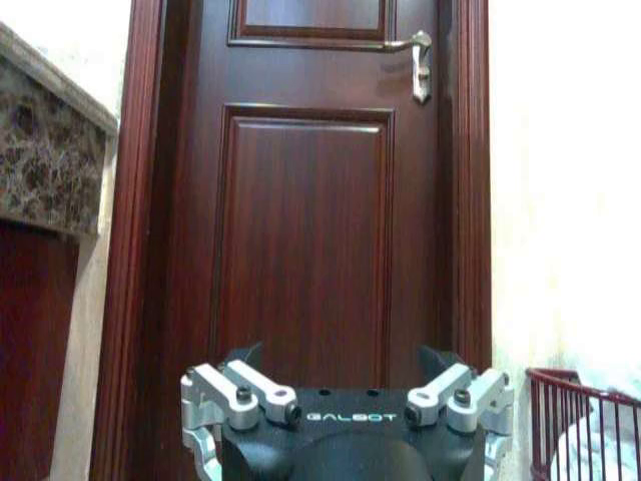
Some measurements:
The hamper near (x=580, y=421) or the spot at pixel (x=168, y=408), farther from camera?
the spot at pixel (x=168, y=408)
